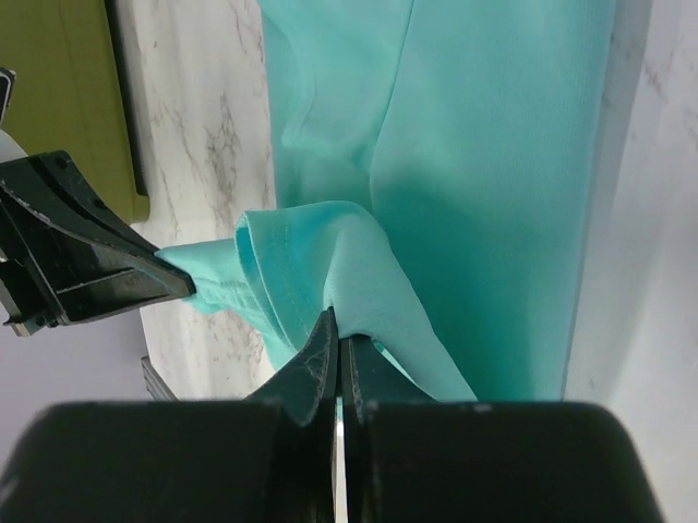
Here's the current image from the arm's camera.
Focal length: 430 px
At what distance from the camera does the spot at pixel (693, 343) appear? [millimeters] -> 142
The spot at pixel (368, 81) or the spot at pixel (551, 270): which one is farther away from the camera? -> spot at pixel (368, 81)
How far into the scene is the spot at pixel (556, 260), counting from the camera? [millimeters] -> 169
